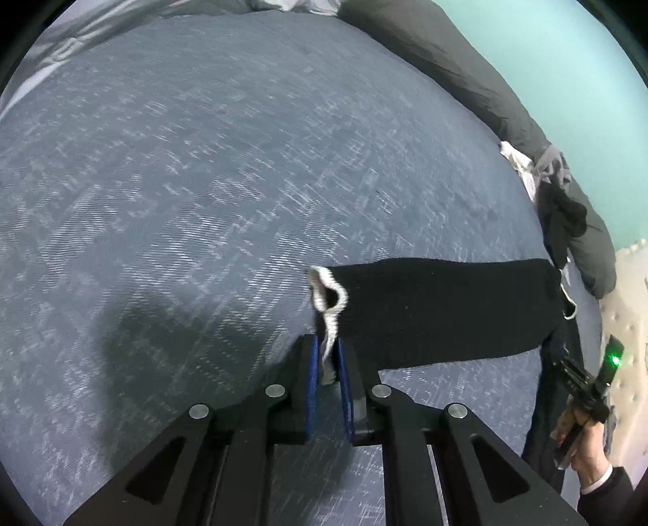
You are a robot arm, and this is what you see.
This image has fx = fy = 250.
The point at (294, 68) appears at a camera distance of 22.6 cm.
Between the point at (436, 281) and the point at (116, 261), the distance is 21.5 cm.
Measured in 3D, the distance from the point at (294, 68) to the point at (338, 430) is 36.2 cm.
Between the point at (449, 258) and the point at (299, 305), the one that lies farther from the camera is the point at (449, 258).
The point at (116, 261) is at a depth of 8.9 cm.
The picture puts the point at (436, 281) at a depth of 18.6 cm.
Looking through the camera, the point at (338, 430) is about 11.3 cm away.
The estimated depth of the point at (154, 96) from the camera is 12.6 cm.
